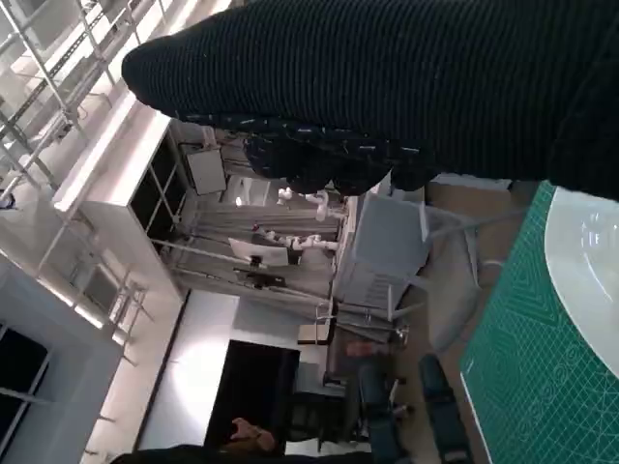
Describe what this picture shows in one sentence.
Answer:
A sideways view of a lab-like room with a large black ribbed object across the top, a green gridded mat with a white dish at the right, and a chair, white robot arms and metal framing in the background.
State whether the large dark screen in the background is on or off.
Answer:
It looks off.
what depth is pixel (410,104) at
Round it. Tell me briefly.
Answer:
About 7 centimetres.
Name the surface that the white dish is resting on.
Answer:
It is on a green cutting mat with a grid of pale lines.
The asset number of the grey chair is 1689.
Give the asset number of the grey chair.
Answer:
1689
